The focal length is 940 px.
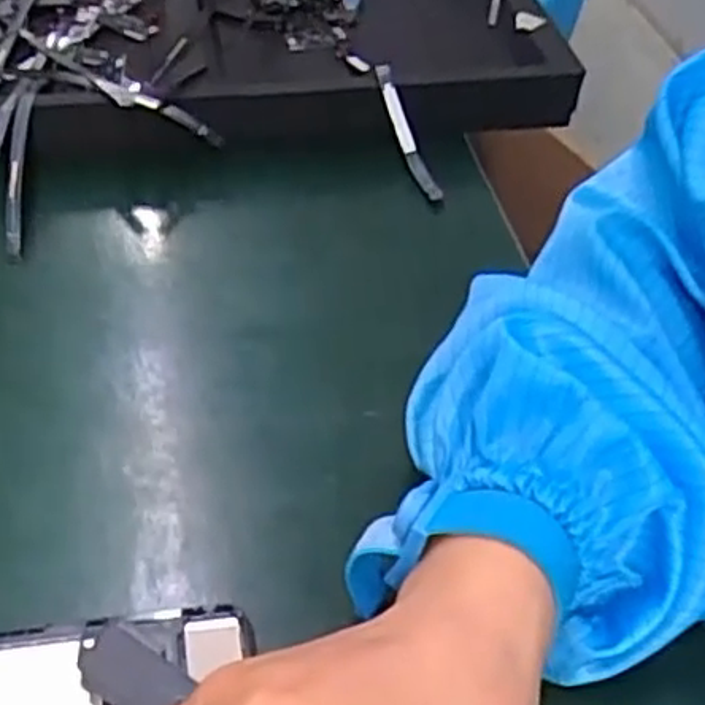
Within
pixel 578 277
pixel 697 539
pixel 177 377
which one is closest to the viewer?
pixel 697 539

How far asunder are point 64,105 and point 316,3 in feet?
0.62

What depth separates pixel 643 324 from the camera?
33.2 cm

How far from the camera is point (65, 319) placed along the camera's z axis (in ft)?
1.35

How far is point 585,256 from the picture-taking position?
1.158 ft

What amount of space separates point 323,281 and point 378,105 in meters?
0.11

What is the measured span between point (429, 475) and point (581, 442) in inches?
2.39

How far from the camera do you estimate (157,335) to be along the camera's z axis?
1.343ft

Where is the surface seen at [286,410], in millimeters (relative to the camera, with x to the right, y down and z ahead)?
(-28, 24, 389)

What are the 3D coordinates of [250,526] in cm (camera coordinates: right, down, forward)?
(-3.8, 6.5, 34.9)

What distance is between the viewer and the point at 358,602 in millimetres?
315

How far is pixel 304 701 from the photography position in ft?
0.72

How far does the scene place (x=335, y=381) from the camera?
404 mm

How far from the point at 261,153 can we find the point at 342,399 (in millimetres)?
160

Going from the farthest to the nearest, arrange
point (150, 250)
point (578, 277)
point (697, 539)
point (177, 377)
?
1. point (150, 250)
2. point (177, 377)
3. point (578, 277)
4. point (697, 539)

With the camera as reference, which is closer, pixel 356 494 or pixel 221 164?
pixel 356 494

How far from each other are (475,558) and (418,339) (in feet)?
0.53

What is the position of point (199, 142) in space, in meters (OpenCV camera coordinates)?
(-0.080, -0.110, 0.480)

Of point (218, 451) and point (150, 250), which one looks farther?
point (150, 250)

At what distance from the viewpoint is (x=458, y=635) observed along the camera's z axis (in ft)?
0.81

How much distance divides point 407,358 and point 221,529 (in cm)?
11.9

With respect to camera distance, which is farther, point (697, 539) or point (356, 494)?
point (356, 494)

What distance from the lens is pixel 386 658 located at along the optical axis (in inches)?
9.34
